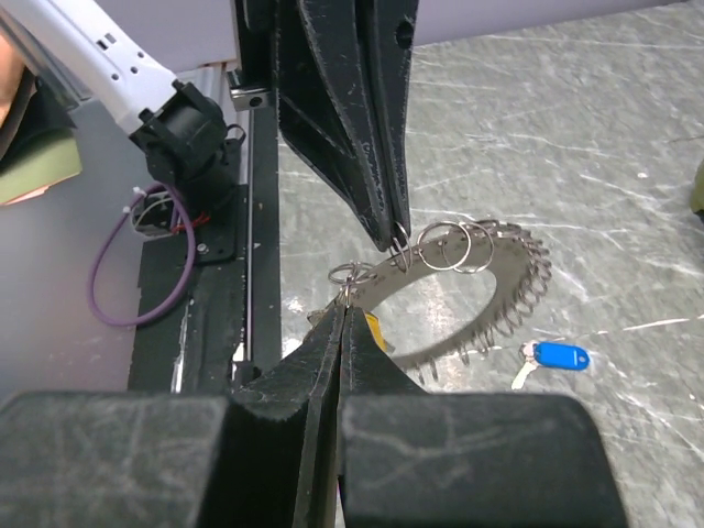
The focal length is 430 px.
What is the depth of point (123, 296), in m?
0.486
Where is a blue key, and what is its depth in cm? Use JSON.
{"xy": [551, 354], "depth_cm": 39.9}
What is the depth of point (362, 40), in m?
0.154
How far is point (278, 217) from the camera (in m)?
0.531
